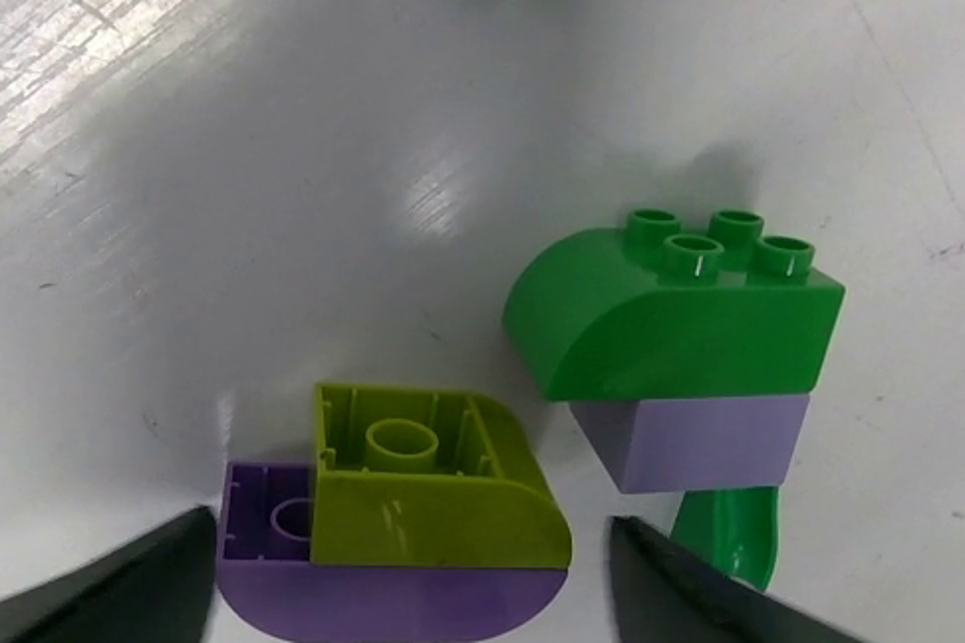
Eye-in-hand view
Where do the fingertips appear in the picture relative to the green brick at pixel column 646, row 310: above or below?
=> below
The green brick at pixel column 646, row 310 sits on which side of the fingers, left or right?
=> right
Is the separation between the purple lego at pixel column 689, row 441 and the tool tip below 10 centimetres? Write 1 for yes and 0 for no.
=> 1
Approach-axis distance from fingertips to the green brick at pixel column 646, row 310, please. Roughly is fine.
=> 1 centimetre
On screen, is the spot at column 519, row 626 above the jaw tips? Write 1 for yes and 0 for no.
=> 0
